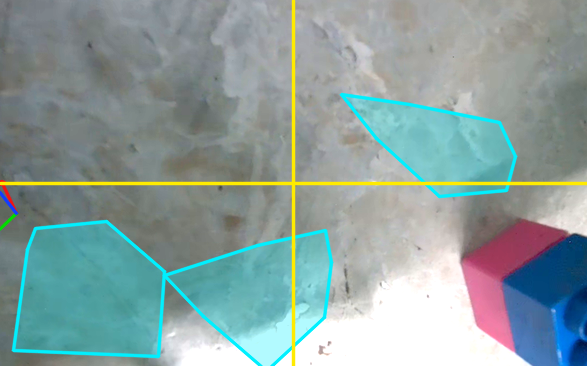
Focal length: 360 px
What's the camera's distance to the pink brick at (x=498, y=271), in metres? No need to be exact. The range from the camera to the pink brick at (x=498, y=271) is 0.11m.
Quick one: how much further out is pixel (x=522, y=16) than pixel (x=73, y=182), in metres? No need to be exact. How much farther pixel (x=522, y=16) is than pixel (x=73, y=182) from the camera: 0.02m.
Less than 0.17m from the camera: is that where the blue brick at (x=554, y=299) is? Yes
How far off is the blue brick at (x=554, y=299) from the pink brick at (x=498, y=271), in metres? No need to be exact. The pink brick at (x=498, y=271) and the blue brick at (x=554, y=299) sit about 0.02m from each other.
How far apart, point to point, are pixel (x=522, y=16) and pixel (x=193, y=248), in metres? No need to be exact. Straight-line distance, pixel (x=522, y=16) to pixel (x=193, y=248): 0.12m.
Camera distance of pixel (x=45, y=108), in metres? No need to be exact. Relative to the camera, pixel (x=45, y=108) sits at a depth of 0.09m.
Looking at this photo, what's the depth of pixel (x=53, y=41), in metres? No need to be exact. The distance between the lens and pixel (x=53, y=41) is 0.09m.
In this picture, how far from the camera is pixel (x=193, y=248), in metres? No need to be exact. Along the camera's viewing axis, pixel (x=193, y=248) is 0.10m out.
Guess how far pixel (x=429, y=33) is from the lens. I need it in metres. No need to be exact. Along the camera's viewing axis, pixel (x=429, y=33) is 0.11m out.
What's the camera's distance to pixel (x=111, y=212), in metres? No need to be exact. The camera sees pixel (x=111, y=212) at a depth of 0.09m.
